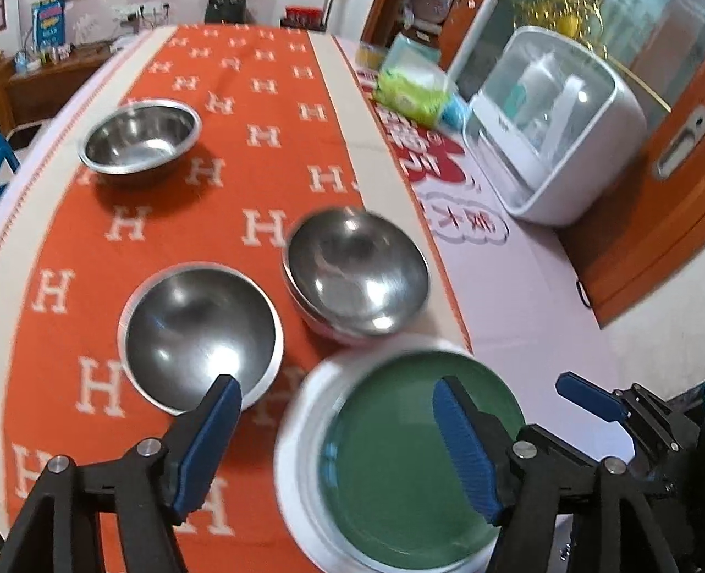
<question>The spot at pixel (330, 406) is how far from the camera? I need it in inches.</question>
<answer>10 inches</answer>
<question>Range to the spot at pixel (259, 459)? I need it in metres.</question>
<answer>0.22 metres</answer>
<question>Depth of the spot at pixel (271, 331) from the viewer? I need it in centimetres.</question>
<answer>23 centimetres</answer>
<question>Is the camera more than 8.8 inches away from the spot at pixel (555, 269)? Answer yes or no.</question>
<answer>yes</answer>
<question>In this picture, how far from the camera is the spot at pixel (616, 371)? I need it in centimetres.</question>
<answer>40 centimetres</answer>
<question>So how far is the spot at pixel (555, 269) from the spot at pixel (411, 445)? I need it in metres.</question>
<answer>0.39 metres</answer>
